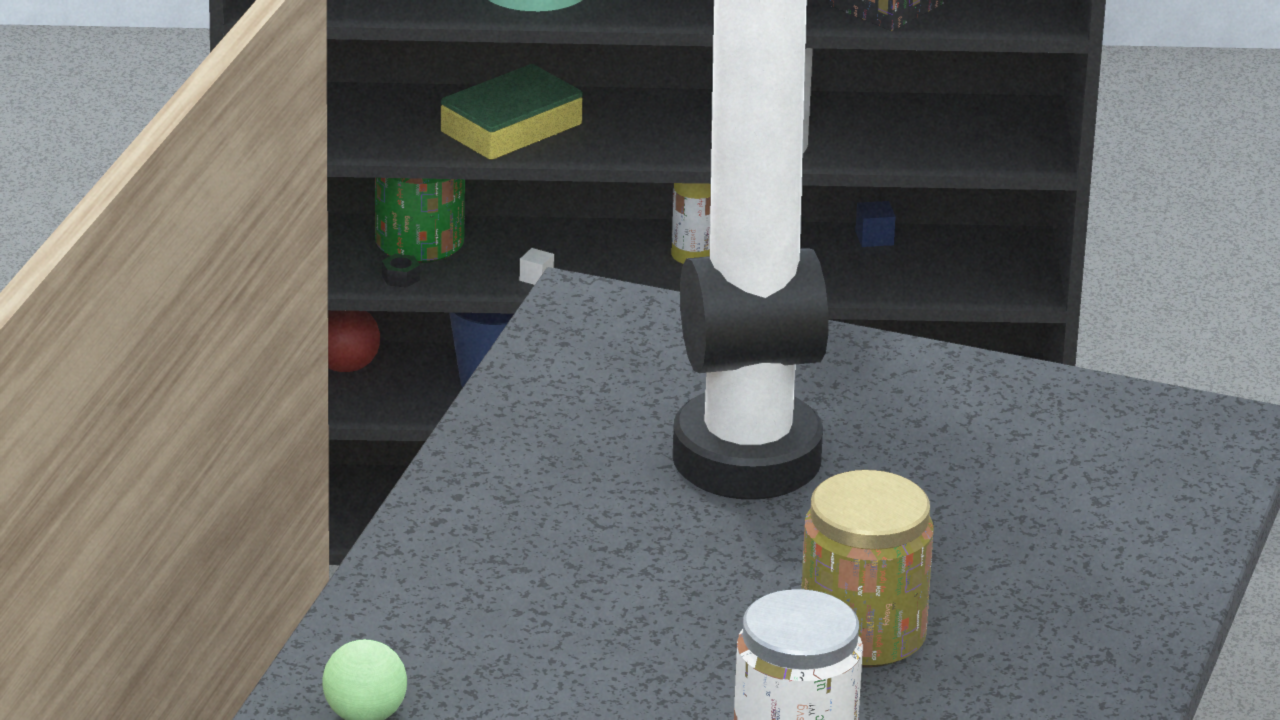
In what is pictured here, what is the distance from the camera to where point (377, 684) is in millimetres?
3405

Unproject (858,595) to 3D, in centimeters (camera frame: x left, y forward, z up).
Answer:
(-14.9, 347.6, -16.0)

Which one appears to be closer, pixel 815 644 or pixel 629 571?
pixel 815 644

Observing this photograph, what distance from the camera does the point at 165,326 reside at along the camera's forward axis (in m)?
3.721

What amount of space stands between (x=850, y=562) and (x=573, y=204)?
5.029ft

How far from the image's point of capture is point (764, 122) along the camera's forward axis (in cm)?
356.9

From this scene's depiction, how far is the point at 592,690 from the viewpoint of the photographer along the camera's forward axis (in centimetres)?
348.0

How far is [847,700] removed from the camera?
3.352 meters

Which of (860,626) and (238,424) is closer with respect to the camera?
(860,626)

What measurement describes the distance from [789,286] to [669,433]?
190 mm

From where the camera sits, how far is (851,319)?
5.026 meters

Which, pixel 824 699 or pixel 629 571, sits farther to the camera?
pixel 629 571

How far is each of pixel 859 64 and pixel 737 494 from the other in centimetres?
126.1

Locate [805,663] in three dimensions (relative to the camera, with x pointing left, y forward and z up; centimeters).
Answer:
(-10.8, 332.3, -19.7)

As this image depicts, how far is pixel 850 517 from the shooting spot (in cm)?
346.8

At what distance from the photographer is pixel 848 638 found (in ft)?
10.941

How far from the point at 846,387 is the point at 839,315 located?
100.6 cm
